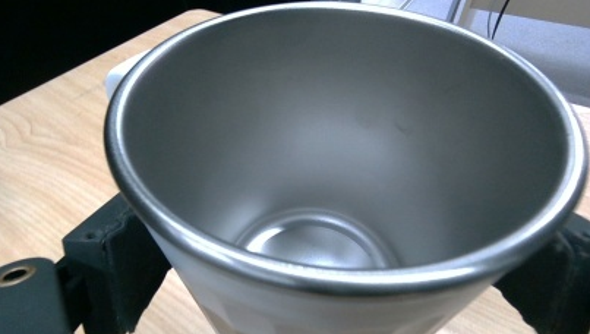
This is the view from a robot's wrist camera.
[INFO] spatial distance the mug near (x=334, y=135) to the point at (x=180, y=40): 6 cm
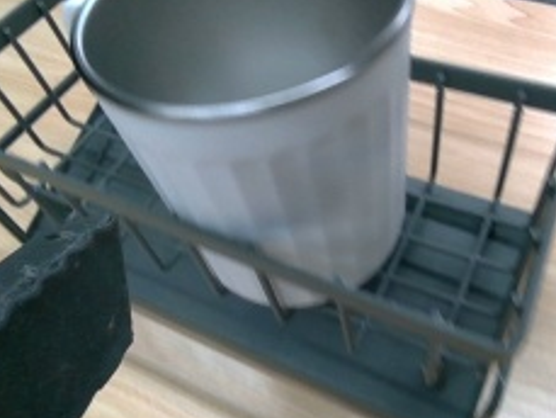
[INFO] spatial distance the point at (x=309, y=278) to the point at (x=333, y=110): 5 cm
